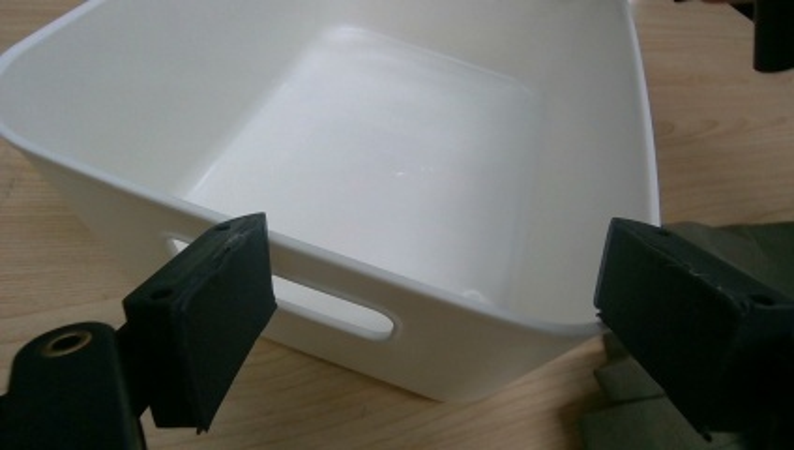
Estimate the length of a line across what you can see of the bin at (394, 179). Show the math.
Physical size ~ 17.4 cm
Edges: (70, 200), (658, 200)
Size in pixels = 658 - 70 = 588 px
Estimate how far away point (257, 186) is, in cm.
22.5
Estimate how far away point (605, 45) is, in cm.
22.8
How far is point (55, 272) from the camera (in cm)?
17.9
